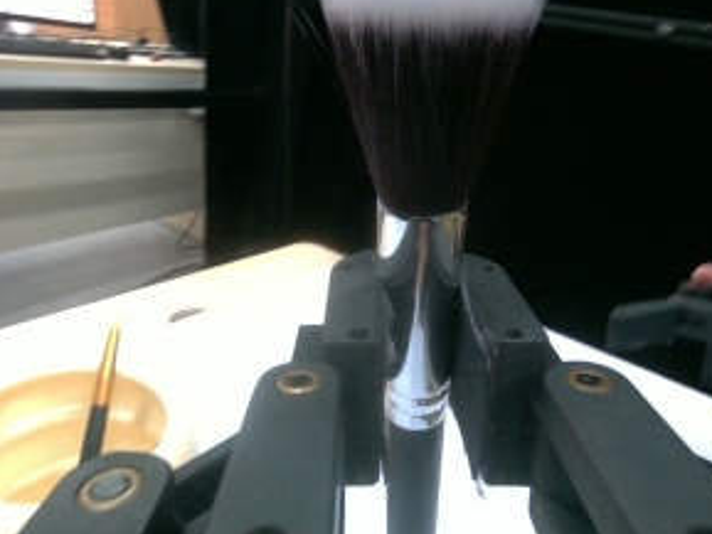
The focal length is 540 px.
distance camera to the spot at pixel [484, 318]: 7.9 centimetres
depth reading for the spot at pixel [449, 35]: 6.8 centimetres
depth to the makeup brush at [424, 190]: 7.9 centimetres
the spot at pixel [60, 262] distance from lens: 176.8 centimetres
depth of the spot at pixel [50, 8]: 151.2 centimetres
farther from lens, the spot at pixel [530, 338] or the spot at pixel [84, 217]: The spot at pixel [84, 217]
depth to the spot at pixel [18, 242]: 143.8 centimetres
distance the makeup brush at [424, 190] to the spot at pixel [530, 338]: 2.6 centimetres
